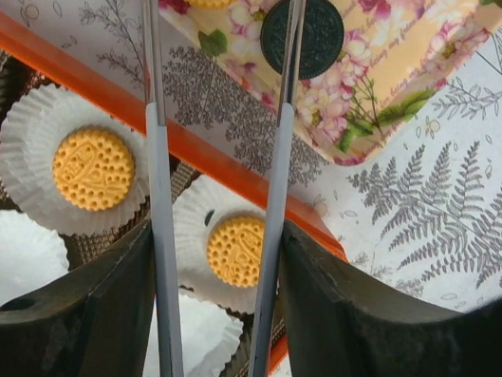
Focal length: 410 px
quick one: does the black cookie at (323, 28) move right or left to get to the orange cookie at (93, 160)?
left
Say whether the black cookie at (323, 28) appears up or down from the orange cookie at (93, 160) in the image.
up
